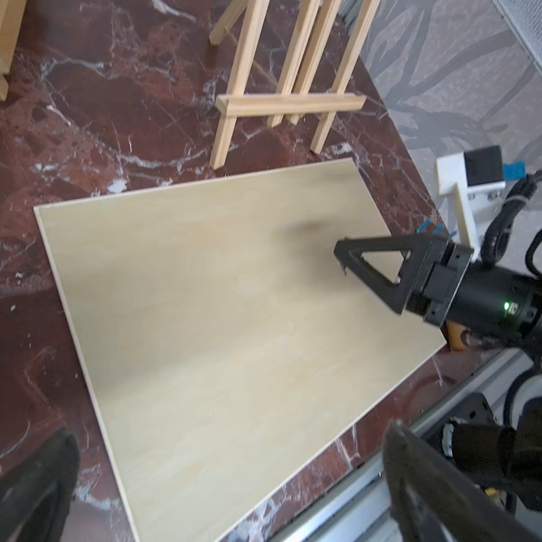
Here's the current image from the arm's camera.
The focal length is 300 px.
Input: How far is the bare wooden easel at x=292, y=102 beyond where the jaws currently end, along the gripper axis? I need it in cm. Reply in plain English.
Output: Ignoring sideways offset, the bare wooden easel at x=292, y=102 is ahead of the fingertips along the approach axis by 31.9 centimeters.
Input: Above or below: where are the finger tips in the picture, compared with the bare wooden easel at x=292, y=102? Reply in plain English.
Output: The finger tips appear below the bare wooden easel at x=292, y=102 in the picture.
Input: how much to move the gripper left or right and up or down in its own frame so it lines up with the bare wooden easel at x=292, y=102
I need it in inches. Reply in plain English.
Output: To center the bare wooden easel at x=292, y=102 on the tool axis, the gripper moves 2.8 inches right and 3.6 inches up.
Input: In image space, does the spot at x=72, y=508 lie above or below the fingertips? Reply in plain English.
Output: In the picture, the spot at x=72, y=508 is below the fingertips.
